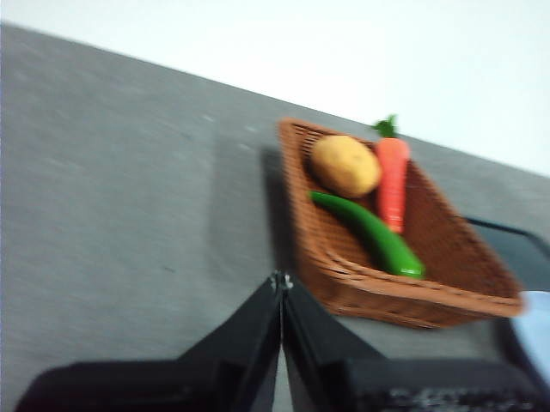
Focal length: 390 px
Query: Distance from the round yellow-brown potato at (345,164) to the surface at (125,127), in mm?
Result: Roughly 249mm.
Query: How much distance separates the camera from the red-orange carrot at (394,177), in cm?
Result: Around 45.3cm.
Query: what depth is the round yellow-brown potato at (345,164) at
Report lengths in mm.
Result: I'd estimate 431mm.
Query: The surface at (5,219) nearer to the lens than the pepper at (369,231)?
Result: Yes.
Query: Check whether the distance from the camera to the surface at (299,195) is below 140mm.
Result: No.
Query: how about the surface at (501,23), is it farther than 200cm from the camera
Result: No.
